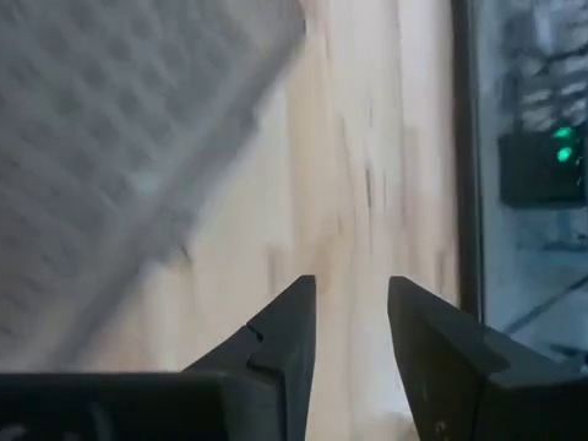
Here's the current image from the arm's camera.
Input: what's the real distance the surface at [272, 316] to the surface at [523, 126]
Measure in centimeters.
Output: My estimate is 316.4 cm.
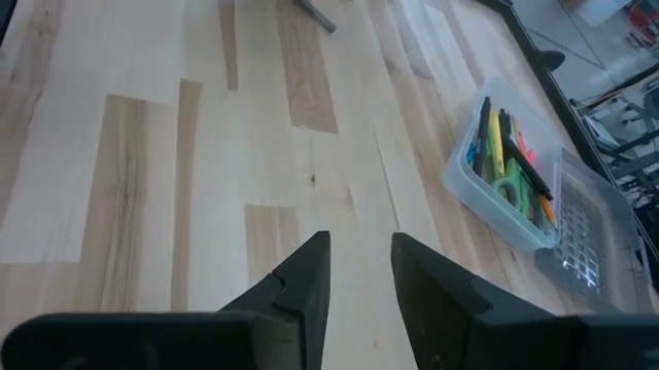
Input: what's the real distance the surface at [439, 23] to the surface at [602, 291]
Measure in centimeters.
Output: My estimate is 43.4 cm.
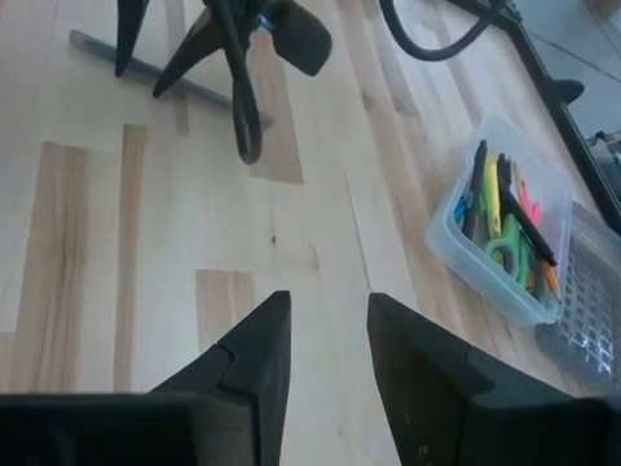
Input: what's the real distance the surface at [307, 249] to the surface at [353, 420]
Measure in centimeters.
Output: My estimate is 11.6 cm.
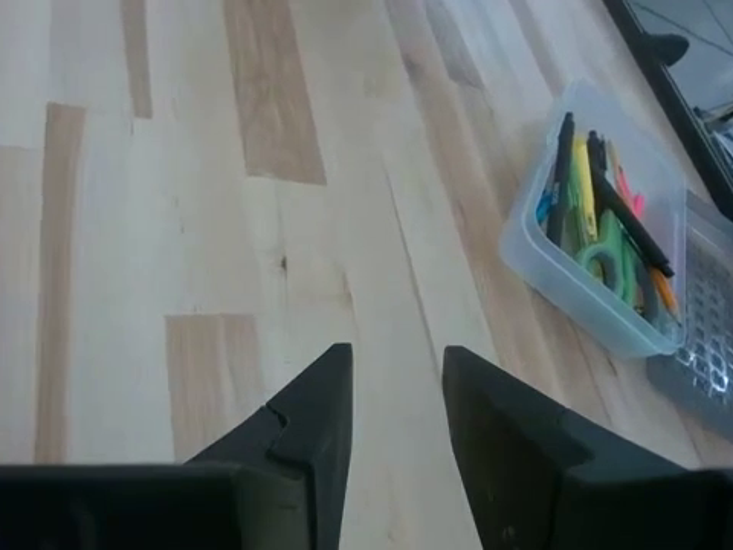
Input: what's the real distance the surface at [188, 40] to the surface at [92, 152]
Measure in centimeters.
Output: My estimate is 9.6 cm.
